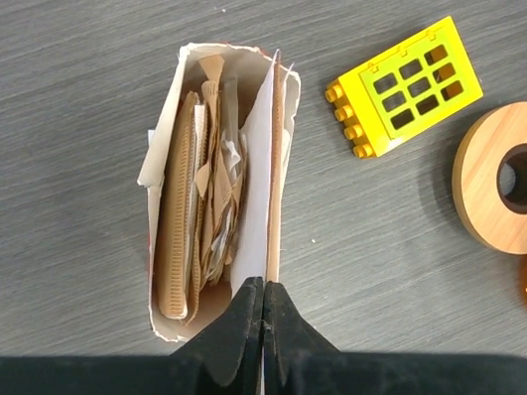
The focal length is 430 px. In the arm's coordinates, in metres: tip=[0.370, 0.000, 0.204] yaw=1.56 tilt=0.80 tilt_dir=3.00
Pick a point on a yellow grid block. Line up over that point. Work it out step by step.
Yellow grid block: at (413, 84)
Spot straight below the gripper: (231, 239)
Offset right in the image: about 0.131 m
Offset up in the image: about 0.115 m
Image right, in the arm's axes = (cos(yaw), sin(yaw)) = (cos(1.56), sin(1.56)) = (0.011, 1.000)
Image up, in the arm's axes = (-sin(yaw), cos(yaw)) = (-1.000, 0.011)
Move = offset right * image right + offset up * image up = 0.131 * (0.011, 1.000) + 0.115 * (-1.000, 0.011) = (-0.114, 0.132) m
New position = tip + move = (0.370, 0.000) + (-0.114, 0.132) = (0.256, 0.132) m
Length of the move = sqrt((-0.114)^2 + 0.132^2) = 0.174 m
Lined up already (within 0.02 m)? 0.174 >= 0.02, so no
